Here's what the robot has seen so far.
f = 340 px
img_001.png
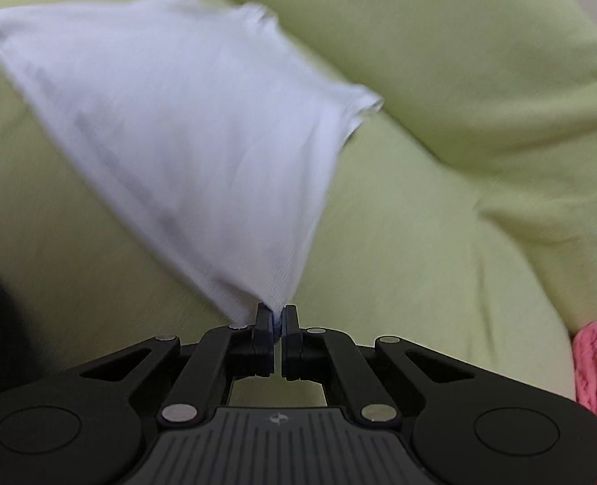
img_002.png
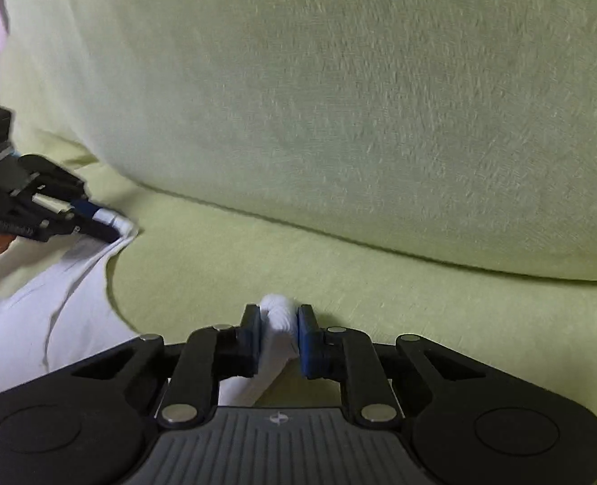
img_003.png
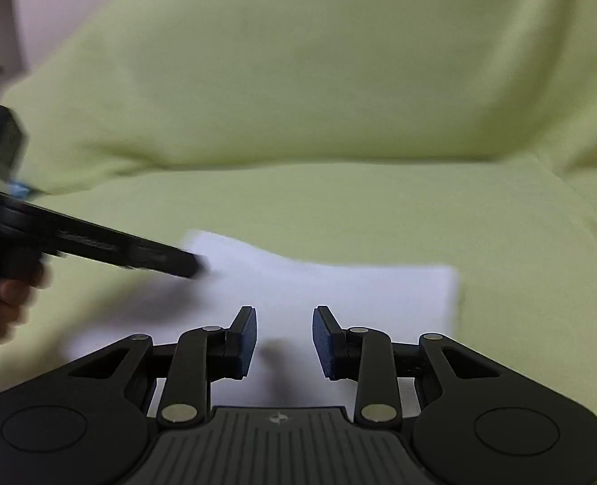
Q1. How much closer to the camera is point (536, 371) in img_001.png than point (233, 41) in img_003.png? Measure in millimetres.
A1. 103 millimeters

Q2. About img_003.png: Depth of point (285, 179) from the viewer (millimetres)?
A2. 437 millimeters

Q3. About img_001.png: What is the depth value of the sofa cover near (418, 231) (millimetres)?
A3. 353 millimeters

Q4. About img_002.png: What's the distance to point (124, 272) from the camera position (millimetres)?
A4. 237 millimeters

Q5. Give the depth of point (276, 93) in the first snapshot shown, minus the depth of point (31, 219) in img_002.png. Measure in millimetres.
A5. 79 millimeters

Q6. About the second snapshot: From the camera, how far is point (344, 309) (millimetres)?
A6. 170 millimeters

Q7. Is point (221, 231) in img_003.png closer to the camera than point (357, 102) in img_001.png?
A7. yes

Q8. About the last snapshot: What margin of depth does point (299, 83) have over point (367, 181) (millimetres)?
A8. 84 millimeters

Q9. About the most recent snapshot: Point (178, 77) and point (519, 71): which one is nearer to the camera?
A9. point (519, 71)

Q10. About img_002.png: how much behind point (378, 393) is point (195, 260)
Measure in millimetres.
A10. 163 millimeters

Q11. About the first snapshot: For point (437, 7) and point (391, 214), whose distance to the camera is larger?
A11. point (437, 7)

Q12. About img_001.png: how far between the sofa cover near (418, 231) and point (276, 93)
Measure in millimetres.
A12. 208 millimeters

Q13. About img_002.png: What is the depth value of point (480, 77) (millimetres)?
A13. 108 millimeters

